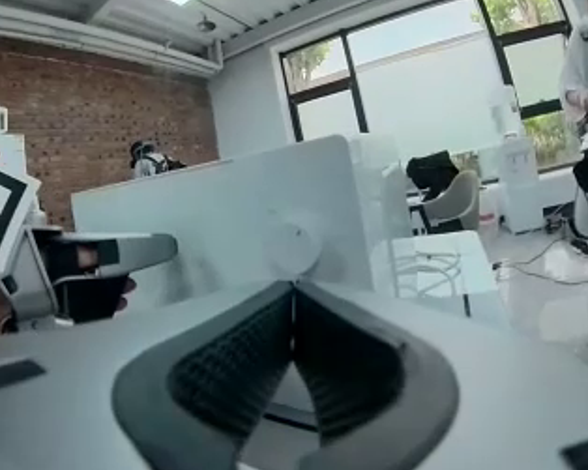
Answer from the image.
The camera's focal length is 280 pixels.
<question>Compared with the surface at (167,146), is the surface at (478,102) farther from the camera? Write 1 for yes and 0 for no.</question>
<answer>0</answer>
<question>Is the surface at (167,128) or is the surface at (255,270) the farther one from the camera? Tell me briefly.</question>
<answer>Probably the surface at (167,128).</answer>
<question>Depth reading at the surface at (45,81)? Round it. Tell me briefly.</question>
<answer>It's roughly 168 centimeters from the lens.</answer>
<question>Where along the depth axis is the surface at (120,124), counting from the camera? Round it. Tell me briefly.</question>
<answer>Looks like 237 centimeters.</answer>
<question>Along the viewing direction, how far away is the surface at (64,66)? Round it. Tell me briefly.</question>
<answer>That's 179 centimeters.</answer>
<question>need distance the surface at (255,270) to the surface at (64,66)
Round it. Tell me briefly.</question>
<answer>They're about 291 centimeters apart.</answer>
